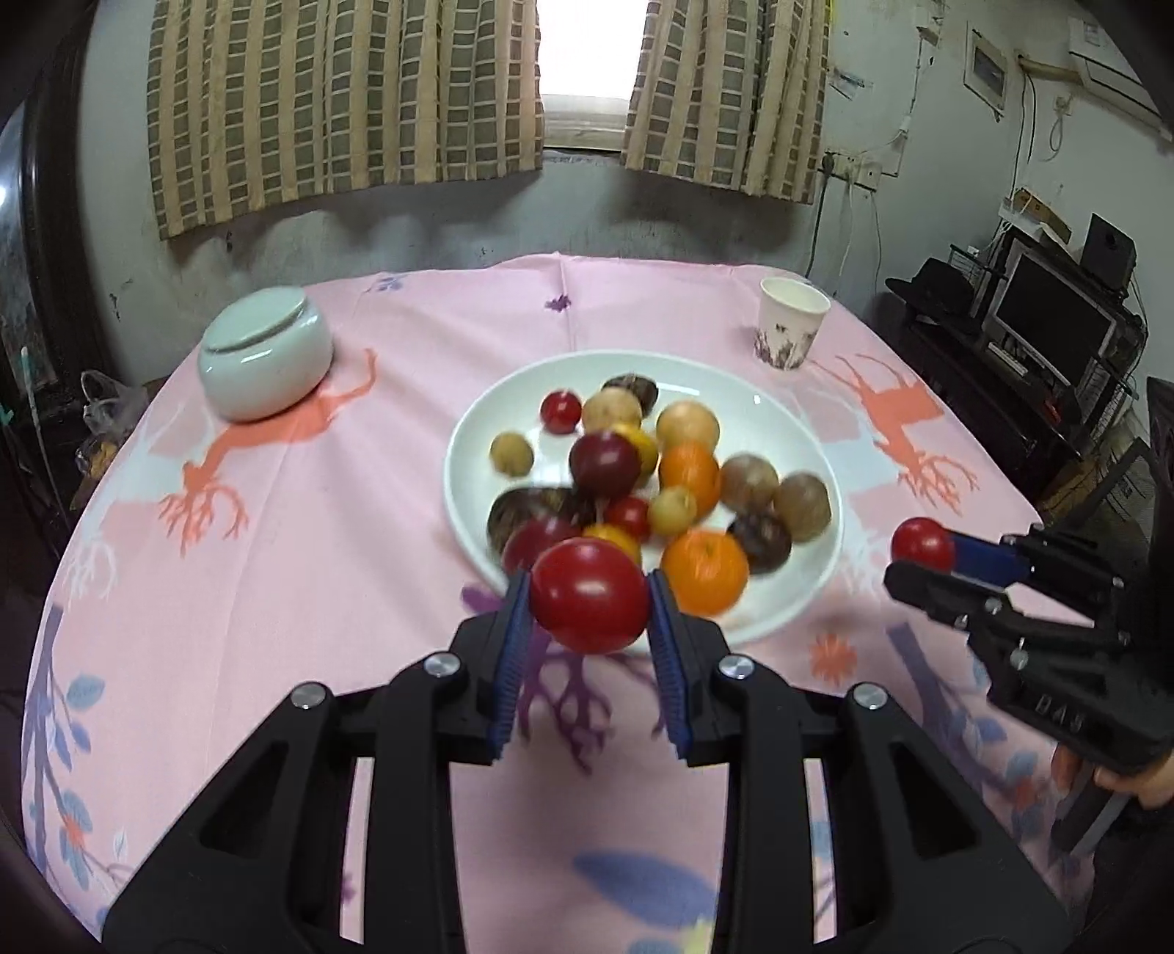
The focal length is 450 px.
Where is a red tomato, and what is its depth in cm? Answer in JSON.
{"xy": [588, 602], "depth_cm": 10.5}
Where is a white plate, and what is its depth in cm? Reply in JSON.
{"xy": [806, 448], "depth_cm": 30.0}
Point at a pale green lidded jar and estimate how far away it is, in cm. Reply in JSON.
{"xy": [266, 354], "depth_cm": 29.0}
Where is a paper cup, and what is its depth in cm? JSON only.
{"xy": [789, 323], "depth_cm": 36.8}
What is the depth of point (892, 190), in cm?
89.4
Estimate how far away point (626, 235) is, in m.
0.953
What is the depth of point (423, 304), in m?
0.442
